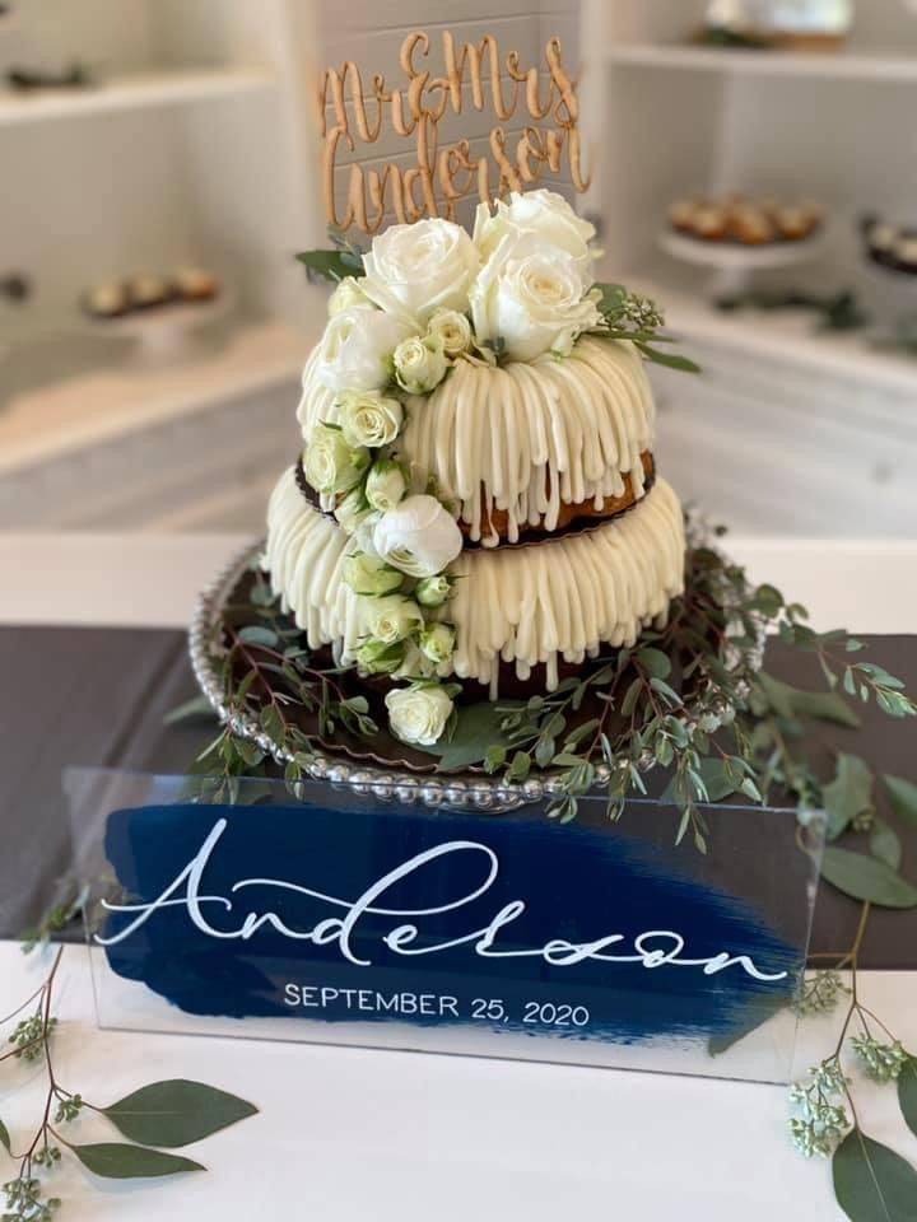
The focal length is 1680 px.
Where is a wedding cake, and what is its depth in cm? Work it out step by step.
Location: (478, 465)
Edge pixels: (436, 740), (512, 194)
Span in pixels = sqrt((512 - 436)**2 + (740 - 194)**2) = 551 px
Real span ~ 31.9 cm
Distance = focal length * real span / span in pixels = 1680 * 31.9 / 551 = 97.3 cm
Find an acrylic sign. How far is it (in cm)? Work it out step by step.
Location: (454, 924)
Edge pixels: (102, 899), (800, 950)
Span in pixels = sqrt((800 - 102)**2 + (950 - 899)**2) = 700 px
Real span ~ 40.0 cm
Distance = focal length * real span / span in pixels = 1680 * 40.0 / 700 = 96.0 cm
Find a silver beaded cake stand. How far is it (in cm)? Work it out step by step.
Location: (403, 777)
Edge pixels: (199, 685), (718, 726)
Span in pixels = sqrt((718 - 199)**2 + (726 - 685)**2) = 521 px
Real span ~ 29.9 cm
Distance = focal length * real span / span in pixels = 1680 * 29.9 / 521 = 96.4 cm
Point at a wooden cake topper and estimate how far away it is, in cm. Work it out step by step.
Location: (422, 130)
Edge pixels: (325, 155), (577, 102)
Span in pixels = sqrt((577 - 325)**2 + (155 - 102)**2) = 258 px
Real span ~ 15.7 cm
Distance = focal length * real span / span in pixels = 1680 * 15.7 / 258 = 102.2 cm
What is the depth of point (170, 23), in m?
2.527
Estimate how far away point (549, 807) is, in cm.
94.8
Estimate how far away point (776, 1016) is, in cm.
95.5
